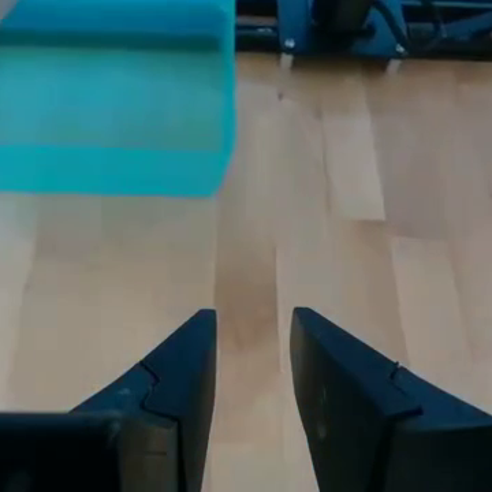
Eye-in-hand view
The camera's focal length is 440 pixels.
Q: Relative to the gripper's current aim, how far over and up or down is the basket at pixel (88, 116) (meters)? Reply in plain English.
A: Centering the claw on the basket at pixel (88, 116) means moving it 0.123 meters to the left and 0.034 meters up.
Q: How far does the hand need to go straight ahead to be even with the basket at pixel (88, 116) (meters)? Reply in plain English.
A: In the gripper's forward direction, the gap from the tips to the basket at pixel (88, 116) measures 0.311 meters.
